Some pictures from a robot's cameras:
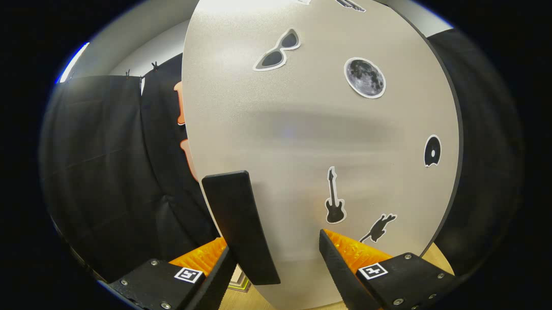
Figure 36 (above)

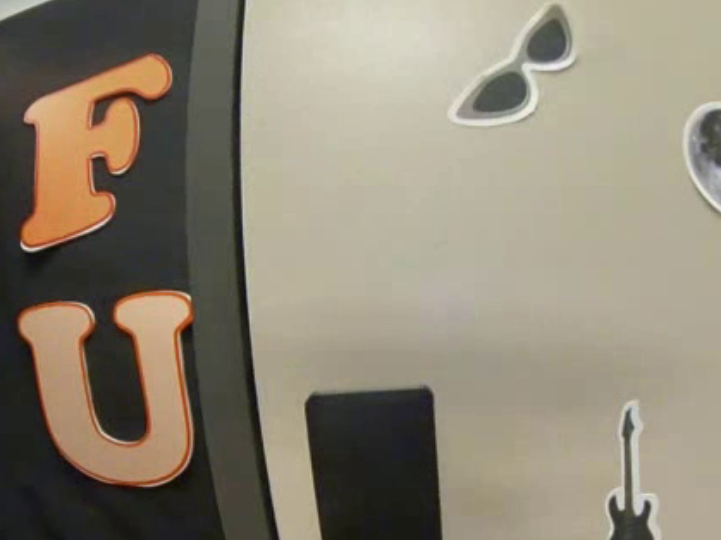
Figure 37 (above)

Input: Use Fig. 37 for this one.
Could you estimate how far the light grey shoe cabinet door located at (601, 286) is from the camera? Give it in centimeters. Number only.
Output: 14.6
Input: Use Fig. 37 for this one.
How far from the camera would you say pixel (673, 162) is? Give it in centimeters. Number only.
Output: 14.8
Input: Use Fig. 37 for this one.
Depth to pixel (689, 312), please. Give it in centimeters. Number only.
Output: 14.4
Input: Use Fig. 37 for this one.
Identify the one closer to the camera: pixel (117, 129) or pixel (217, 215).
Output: pixel (217, 215)
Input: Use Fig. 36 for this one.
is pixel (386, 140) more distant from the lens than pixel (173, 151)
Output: No.
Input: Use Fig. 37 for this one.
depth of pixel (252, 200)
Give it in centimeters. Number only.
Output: 15.3
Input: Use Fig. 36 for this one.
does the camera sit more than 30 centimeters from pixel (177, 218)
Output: Yes.
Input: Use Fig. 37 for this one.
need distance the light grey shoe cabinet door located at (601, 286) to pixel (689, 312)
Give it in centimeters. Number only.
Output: 3.0
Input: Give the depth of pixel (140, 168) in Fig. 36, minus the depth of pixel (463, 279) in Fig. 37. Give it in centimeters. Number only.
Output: 56.8
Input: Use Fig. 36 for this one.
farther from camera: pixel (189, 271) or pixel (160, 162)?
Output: pixel (160, 162)
